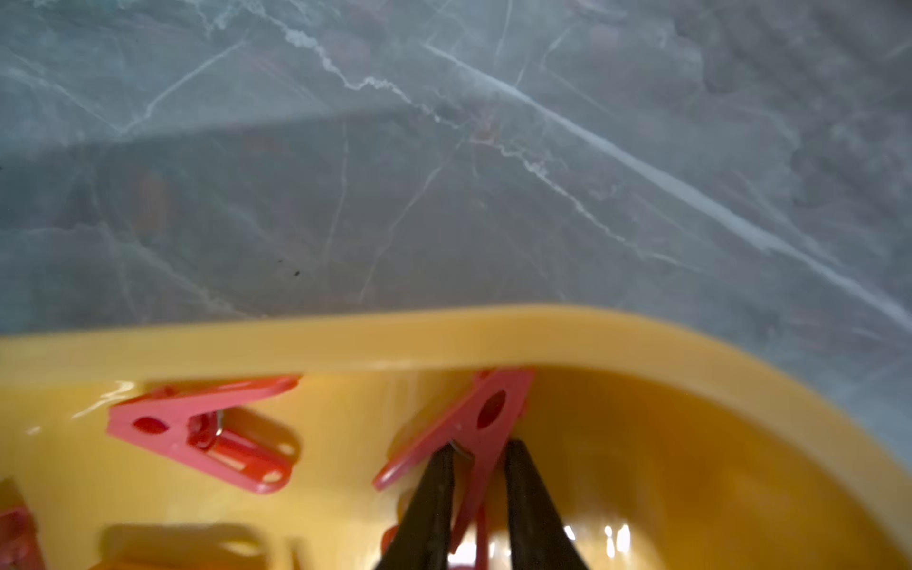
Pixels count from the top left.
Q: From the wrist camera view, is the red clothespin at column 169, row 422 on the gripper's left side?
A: Yes
